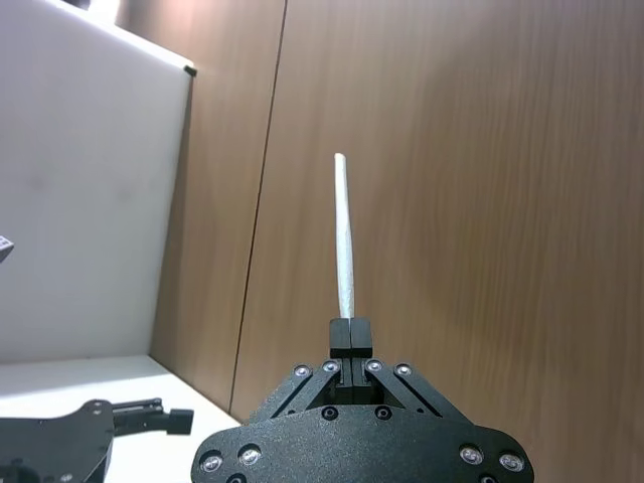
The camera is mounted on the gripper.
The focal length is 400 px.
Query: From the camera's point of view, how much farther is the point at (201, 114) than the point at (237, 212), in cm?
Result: Approx. 16.7 cm
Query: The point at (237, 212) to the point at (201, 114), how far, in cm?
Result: Approx. 30.7 cm
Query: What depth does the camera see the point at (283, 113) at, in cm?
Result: Approx. 63.3 cm
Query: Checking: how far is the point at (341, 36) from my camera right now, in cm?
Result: Approx. 54.9 cm
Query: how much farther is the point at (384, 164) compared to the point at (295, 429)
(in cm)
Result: Approx. 35.6 cm
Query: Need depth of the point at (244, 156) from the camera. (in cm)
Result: Approx. 71.1 cm
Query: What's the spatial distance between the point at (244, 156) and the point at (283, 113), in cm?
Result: Approx. 12.2 cm
